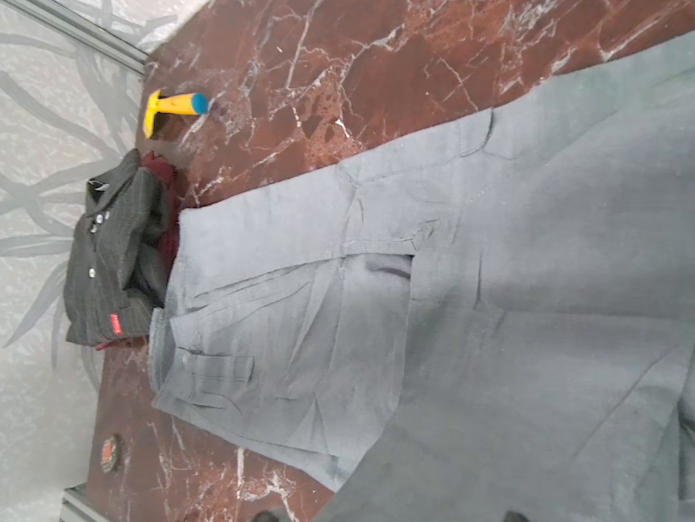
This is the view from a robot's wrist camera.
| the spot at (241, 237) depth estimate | 495 millimeters |
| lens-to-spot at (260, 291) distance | 446 millimeters |
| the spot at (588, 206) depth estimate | 225 millimeters |
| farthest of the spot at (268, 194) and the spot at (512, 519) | the spot at (268, 194) |
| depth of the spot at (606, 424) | 201 millimeters |
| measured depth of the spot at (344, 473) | 326 millimeters |
